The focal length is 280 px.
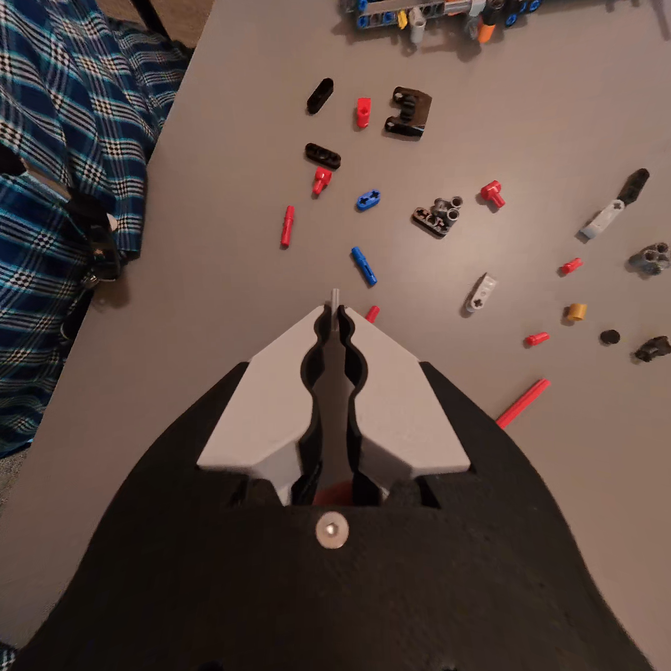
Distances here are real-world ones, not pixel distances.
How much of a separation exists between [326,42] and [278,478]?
253mm

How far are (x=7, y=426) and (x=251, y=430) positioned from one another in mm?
207

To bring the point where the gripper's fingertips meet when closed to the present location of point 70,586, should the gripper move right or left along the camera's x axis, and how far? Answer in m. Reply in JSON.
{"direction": "left", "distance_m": 0.043}

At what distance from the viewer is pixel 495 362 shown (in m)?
0.16

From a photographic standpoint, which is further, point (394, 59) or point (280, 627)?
point (394, 59)

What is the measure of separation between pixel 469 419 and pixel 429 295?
101 millimetres

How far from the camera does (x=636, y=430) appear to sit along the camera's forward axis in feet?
0.50

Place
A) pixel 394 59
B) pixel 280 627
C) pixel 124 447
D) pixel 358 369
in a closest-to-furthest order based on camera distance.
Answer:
pixel 280 627 < pixel 358 369 < pixel 124 447 < pixel 394 59

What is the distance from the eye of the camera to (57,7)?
157 millimetres

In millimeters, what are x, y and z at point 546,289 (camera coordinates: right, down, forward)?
(121, -27, 162)

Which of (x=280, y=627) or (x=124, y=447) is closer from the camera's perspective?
(x=280, y=627)

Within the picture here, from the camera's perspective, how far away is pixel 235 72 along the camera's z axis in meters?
0.18

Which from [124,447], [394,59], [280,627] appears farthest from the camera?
[394,59]

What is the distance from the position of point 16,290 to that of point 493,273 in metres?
0.24

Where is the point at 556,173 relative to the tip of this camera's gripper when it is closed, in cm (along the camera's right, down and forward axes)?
(13.2, -8.2, 1.7)

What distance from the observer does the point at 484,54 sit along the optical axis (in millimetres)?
179

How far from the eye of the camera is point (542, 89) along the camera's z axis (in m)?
0.17

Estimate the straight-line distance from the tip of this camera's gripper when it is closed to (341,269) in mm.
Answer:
28

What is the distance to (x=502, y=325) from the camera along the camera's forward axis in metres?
0.16

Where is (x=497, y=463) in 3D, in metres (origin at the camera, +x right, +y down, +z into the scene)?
(0.037, 0.029, 0.065)

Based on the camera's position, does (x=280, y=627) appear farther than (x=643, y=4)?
No

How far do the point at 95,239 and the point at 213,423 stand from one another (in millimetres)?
132

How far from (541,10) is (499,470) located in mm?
283

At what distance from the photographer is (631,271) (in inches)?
6.35

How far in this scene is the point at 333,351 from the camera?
16.2 centimetres

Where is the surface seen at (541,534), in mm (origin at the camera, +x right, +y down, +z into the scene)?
(38, 37, 53)

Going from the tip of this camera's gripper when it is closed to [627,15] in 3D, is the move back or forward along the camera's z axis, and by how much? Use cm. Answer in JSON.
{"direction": "forward", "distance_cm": 2.6}
